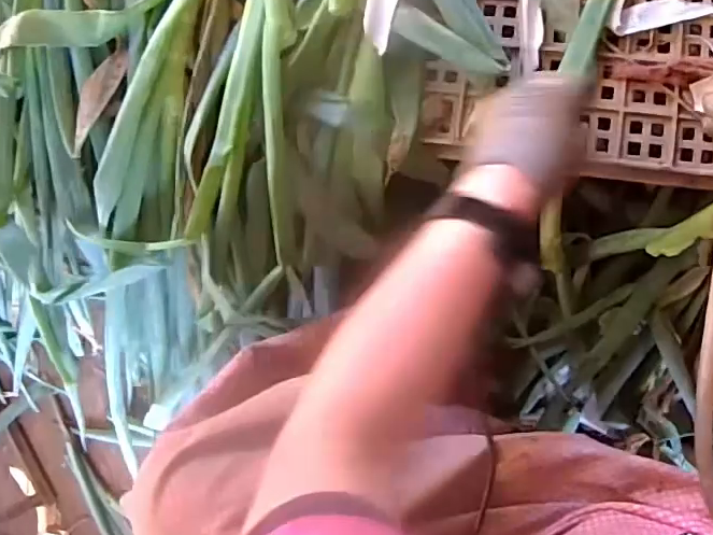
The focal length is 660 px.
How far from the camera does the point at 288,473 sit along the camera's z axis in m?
0.344

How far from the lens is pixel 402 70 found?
0.588 metres

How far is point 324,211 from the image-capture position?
2.047 feet

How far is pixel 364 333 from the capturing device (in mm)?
376

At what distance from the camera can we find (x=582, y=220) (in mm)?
781

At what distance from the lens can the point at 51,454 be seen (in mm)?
1185

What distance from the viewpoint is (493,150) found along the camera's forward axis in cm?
44.4

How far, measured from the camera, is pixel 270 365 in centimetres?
55.9
